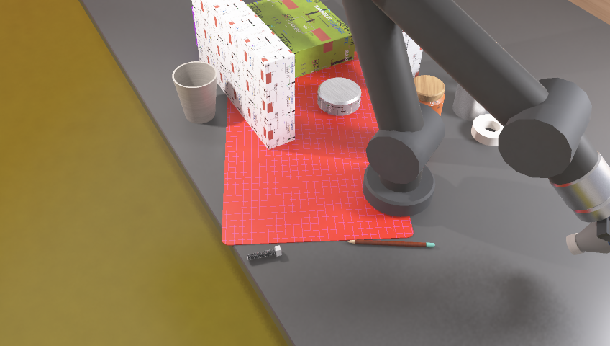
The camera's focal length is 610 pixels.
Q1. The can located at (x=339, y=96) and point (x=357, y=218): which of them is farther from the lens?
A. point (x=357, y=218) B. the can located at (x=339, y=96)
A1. B

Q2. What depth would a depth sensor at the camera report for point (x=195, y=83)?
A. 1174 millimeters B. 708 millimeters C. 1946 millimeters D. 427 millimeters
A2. A

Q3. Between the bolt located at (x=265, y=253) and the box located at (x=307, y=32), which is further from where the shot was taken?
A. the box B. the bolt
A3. A

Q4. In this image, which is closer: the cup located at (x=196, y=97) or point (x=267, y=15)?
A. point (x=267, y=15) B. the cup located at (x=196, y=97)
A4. B

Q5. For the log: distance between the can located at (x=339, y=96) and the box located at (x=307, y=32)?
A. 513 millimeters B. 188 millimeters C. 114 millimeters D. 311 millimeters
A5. B

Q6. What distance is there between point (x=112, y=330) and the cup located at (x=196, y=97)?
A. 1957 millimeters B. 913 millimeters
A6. B

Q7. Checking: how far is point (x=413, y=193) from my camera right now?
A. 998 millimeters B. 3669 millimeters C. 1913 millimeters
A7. A

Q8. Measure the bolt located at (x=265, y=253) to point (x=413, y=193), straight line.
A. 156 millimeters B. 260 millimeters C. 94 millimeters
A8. B

